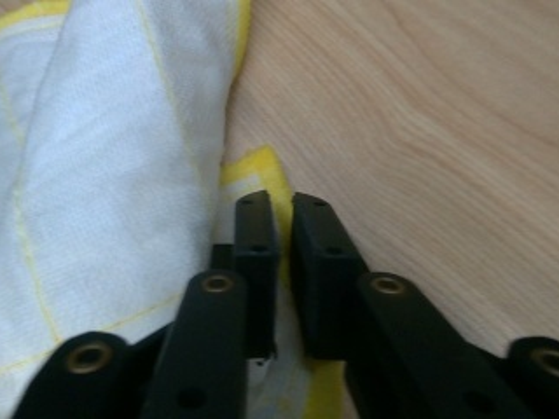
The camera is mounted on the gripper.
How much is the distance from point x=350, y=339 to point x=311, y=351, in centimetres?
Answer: Looks like 0.9 centimetres.
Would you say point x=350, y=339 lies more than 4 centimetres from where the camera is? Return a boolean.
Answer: true
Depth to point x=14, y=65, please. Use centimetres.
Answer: About 12.2 centimetres.
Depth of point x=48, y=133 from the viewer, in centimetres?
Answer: I'd say 8.4 centimetres.
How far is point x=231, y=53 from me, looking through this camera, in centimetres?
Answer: I'd estimate 12.0 centimetres.
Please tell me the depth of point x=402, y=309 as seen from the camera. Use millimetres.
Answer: 66 millimetres or so.
